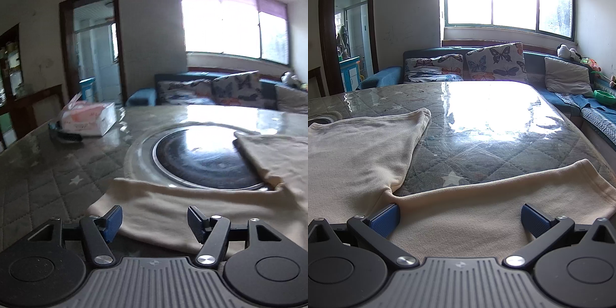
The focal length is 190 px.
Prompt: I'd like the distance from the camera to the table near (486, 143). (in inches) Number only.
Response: 9.9

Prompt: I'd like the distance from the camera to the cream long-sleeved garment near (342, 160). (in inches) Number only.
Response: 8.5

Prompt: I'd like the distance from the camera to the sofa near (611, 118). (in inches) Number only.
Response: 45.8

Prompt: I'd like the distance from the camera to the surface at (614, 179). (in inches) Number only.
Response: 7.2

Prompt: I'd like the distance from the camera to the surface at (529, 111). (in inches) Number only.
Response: 13.7

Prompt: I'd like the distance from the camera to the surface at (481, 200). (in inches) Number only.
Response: 6.6

